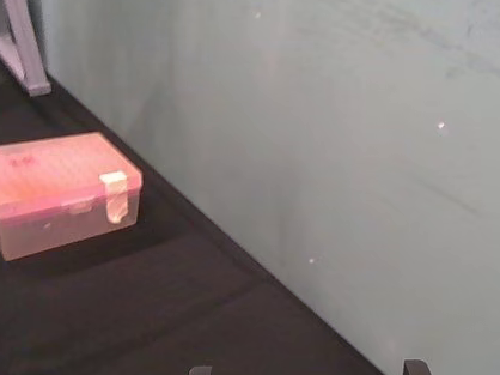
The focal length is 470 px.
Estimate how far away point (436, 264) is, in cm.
72.9
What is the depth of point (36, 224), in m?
0.359
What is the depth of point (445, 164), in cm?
67.2
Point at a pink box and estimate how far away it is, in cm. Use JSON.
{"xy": [46, 194], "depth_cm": 35.5}
